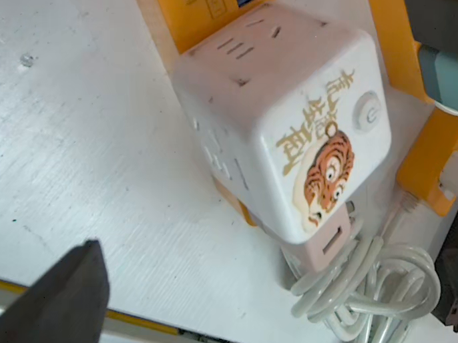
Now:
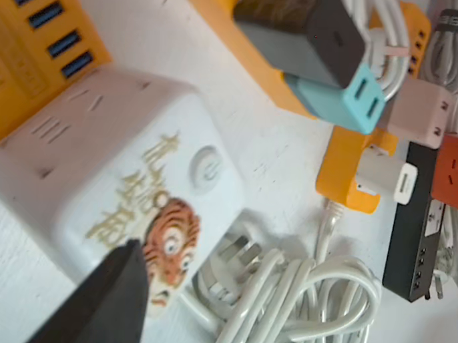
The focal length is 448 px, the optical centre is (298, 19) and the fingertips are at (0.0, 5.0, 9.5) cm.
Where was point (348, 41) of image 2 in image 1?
out of view
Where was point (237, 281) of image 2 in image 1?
[333, 234]
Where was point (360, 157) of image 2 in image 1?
[449, 157]
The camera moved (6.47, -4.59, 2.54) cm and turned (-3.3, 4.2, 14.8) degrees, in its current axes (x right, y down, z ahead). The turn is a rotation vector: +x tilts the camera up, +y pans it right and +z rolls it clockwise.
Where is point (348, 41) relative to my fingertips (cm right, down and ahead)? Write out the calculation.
Match in image 1: out of view, so can't triangulate
Depth by eye ≈ 22.3 cm
Right of the camera = (x - centre x) × depth / focal length = (348 - 298) × 22.3 / 448 = 2.5 cm
Down from the camera = (y - centre y) × depth / focal length = (41 - 19) × 22.3 / 448 = 1.1 cm
From the fingertips = (right, down, depth) - fingertips = (2.5, 1.1, 22.3) - (0.0, 5.0, 9.5) = (2.5, -3.9, 12.8) cm
Between the fingers? no
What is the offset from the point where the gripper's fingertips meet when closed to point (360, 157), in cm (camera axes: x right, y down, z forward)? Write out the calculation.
Match in image 1: (449, 157)
Lens distortion: small
With the camera's turn undone = (449, 157) rotated by (3.3, -4.2, -14.8) degrees = (437, 89)
Shift in x = 437 - 360 = 77 px
Pixels from centre = 437 - 298 = 139 px
Depth = (focal length × move right - pixels from centre × move ahead) / shift = (448 × 6.47 - 139 × 2.54) / 77 = (2898.56 - 353.06) / 77 = 2545.5 / 77 = 33.1 cm
Right of the camera ≈ 4.6 cm
Down from the camera ≈ 9.6 cm
From the fingertips = (right, down, depth) - fingertips = (4.6, 9.6, 33.1) - (0.0, 5.0, 9.5) = (4.6, 4.6, 23.6) cm
Between the fingers? no
